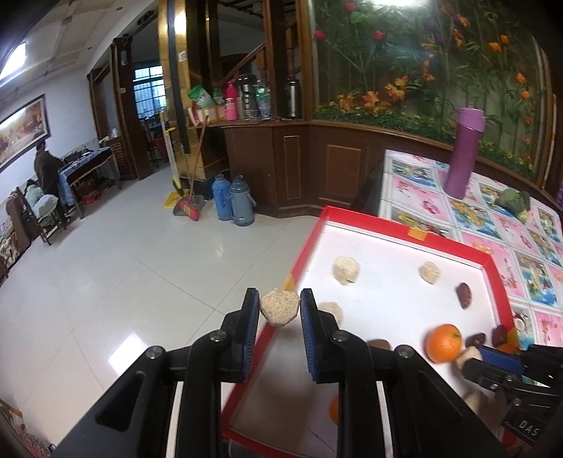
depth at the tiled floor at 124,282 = 1.2 m
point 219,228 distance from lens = 1.7 m
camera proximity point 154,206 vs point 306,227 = Point 306,227
